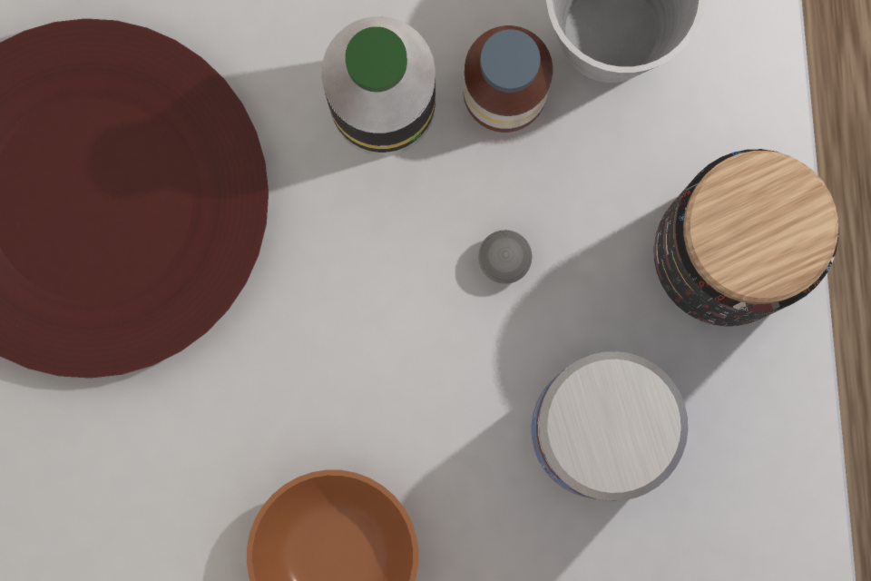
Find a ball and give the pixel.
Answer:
[504,257]

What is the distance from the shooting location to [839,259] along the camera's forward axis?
214.5 cm

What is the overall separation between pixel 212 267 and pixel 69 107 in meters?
0.118

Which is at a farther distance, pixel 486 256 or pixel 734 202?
pixel 486 256

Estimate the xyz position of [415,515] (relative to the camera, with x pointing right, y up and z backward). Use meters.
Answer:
(-0.010, -0.121, -1.299)

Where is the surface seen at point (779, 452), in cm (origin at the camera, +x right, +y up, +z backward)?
(18.6, -8.7, -130.1)

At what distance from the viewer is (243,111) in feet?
4.267

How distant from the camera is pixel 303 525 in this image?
1.294 m

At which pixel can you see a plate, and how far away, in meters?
[120, 198], 1.307 meters

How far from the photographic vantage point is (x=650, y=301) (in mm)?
1307

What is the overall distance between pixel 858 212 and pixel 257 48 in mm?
958

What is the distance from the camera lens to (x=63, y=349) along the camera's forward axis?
1.293 m

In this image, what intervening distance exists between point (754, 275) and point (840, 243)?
1.006 metres

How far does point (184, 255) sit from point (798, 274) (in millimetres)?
341

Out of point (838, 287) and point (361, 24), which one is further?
point (838, 287)

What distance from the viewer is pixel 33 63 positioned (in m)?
1.305

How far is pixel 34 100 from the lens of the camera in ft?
4.294

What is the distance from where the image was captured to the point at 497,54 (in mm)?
1214
